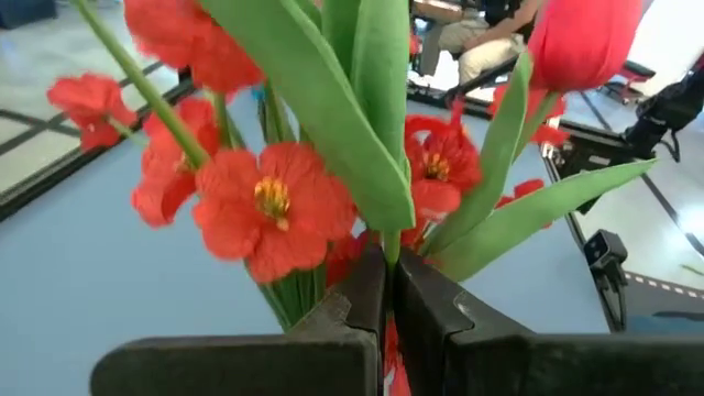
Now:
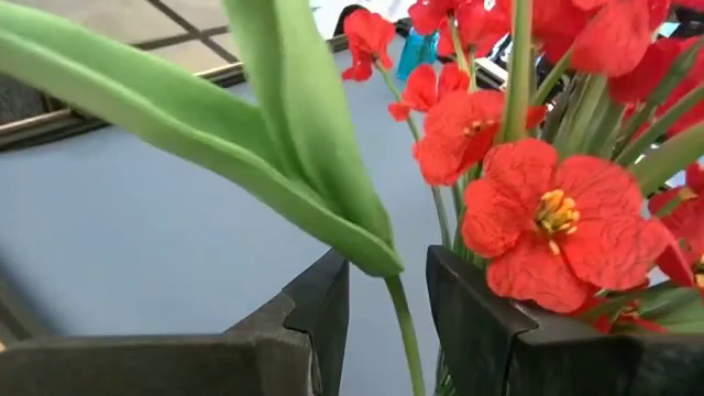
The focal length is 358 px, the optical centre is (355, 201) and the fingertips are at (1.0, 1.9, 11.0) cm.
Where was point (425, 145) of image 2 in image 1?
[143, 190]
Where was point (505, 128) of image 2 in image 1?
[190, 157]
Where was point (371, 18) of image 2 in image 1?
[84, 83]
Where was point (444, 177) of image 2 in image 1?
[166, 216]
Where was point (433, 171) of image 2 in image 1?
[155, 212]
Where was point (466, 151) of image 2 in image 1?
[177, 185]
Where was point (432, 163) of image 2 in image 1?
[152, 205]
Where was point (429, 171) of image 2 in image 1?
[151, 214]
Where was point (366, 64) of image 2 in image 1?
[103, 126]
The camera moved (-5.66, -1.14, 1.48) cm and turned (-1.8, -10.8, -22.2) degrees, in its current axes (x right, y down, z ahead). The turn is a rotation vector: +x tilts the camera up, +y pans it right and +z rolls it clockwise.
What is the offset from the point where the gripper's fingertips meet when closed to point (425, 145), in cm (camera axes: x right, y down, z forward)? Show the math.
Match in image 1: (143, 190)
Lens distortion: small
Corrected for the turn = (143, 190) rotated by (1.8, 10.8, 22.2) degrees = (243, 119)
Parallax in x = 243 - 425 = -182 px
Pixels from centre = 243 - 355 = -112 px
Depth = (focal length * move right - pixels from centre * move ahead) / parallax = (358 * (-5.66) - (-112) * 1.48) / (-182) = (-2026.28 - (-165.76)) / (-182) = -1860.52 / (-182) = 10.2 cm
Right of the camera = (x - centre x) * depth / focal length = (425 - 355) * 10.2 / 358 = 2.0 cm
Down from the camera = (y - centre y) * depth / focal length = (145 - 201) * 10.2 / 358 = -1.6 cm
Offset = (right, down, depth) - fingertips = (2.0, -1.6, 10.2) - (1.0, 1.9, 11.0) = (1.0, -3.5, -0.8) cm
Between the fingers? no
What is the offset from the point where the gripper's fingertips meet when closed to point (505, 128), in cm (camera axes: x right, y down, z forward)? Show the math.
Match in image 1: (190, 157)
Lens distortion: small
Corrected for the turn = (190, 157) rotated by (1.8, 10.8, 22.2) degrees = (292, 105)
Parallax in x = 292 - 505 = -213 px
Pixels from centre = 292 - 355 = -63 px
Depth = (focal length * move right - pixels from centre * move ahead) / parallax = (358 * (-5.66) - (-63) * 1.48) / (-213) = (-2026.28 - (-93.24)) / (-213) = -1933.04 / (-213) = 9.1 cm
Right of the camera = (x - centre x) * depth / focal length = (505 - 355) * 9.1 / 358 = 3.8 cm
Down from the camera = (y - centre y) * depth / focal length = (128 - 201) * 9.1 / 358 = -1.9 cm
Offset = (right, down, depth) - fingertips = (3.8, -1.9, 9.1) - (1.0, 1.9, 11.0) = (2.8, -3.8, -1.9) cm
Between the fingers? no
